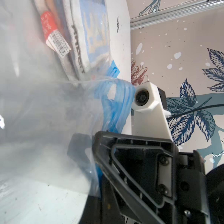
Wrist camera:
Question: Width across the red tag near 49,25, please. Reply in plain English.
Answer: Maybe 1.6 centimetres.

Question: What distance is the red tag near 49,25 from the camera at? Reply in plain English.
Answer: About 11.0 centimetres.

